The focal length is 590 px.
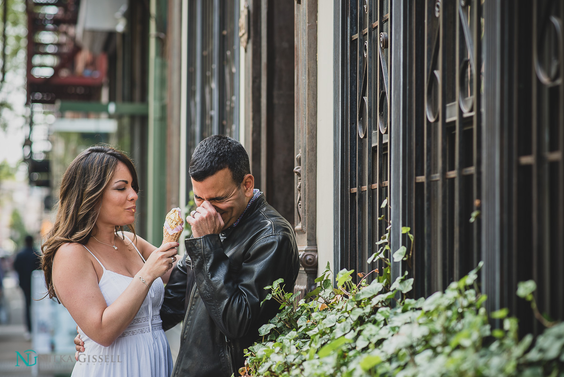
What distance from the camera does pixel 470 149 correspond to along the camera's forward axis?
2148 millimetres

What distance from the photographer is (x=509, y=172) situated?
1.76 meters

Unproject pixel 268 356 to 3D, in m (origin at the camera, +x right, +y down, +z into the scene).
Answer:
(-0.05, 0.68, 2.38)

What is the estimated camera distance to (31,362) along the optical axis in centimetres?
802

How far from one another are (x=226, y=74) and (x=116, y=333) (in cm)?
358

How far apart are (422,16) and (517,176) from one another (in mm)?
996

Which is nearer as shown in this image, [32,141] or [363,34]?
[363,34]

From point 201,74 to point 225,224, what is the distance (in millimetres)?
4381

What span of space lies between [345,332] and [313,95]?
6.66ft

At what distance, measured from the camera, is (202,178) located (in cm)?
276

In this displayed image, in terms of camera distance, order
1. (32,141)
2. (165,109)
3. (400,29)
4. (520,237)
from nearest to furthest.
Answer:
(520,237) < (400,29) < (165,109) < (32,141)

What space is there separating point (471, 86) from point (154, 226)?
7782mm

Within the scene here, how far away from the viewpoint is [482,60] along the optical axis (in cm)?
202

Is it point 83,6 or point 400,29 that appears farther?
point 83,6

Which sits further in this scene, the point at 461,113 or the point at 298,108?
the point at 298,108

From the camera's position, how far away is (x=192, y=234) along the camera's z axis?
2.78m

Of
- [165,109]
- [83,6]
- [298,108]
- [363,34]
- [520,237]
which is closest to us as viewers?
[520,237]

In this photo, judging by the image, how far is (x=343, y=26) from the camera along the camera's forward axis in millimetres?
3320

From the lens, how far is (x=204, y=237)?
105 inches

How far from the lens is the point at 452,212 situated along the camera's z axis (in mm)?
2209

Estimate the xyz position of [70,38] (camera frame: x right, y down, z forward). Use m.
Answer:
(-5.92, -4.19, 16.50)

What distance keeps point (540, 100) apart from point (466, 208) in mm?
514

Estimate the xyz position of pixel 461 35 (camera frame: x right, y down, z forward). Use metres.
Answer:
(0.66, -0.57, 2.17)
